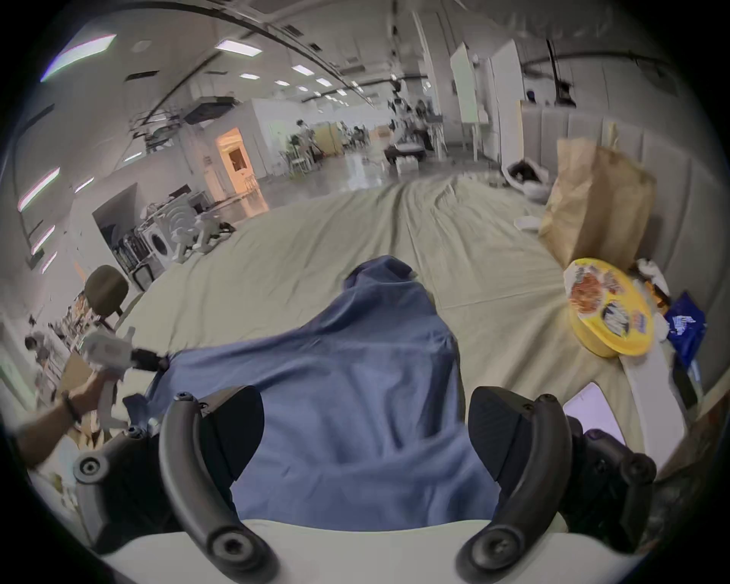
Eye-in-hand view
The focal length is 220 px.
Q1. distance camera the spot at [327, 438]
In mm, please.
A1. 210 millimetres

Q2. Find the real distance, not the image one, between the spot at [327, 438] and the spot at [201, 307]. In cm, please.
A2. 50.3 centimetres

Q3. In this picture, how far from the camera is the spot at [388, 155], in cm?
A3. 333.0 centimetres

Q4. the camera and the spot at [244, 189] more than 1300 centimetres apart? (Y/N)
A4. N

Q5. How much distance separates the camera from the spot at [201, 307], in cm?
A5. 48.1 centimetres

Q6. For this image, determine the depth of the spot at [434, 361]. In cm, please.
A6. 24.6 centimetres

